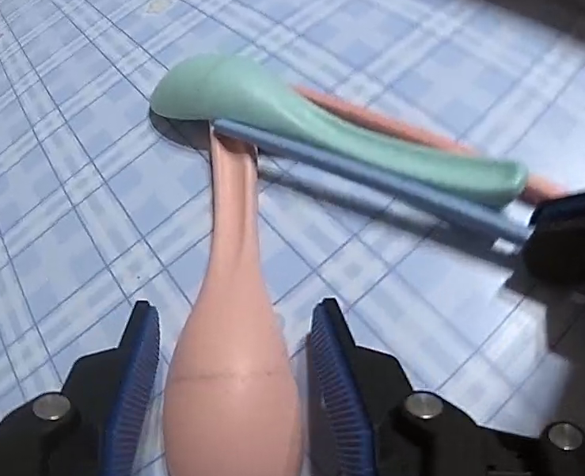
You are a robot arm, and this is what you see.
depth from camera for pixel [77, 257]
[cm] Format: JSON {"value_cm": 16.7}
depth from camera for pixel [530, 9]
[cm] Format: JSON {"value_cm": 18.0}
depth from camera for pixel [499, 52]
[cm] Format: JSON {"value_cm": 17.2}
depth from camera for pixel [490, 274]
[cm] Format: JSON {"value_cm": 13.4}
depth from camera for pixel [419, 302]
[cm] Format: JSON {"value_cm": 13.5}
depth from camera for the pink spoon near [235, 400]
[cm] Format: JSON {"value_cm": 11.3}
